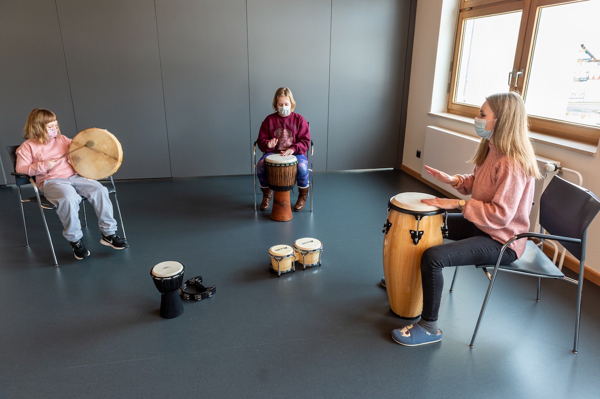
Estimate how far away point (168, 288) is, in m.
2.15
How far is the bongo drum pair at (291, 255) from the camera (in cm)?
266.2
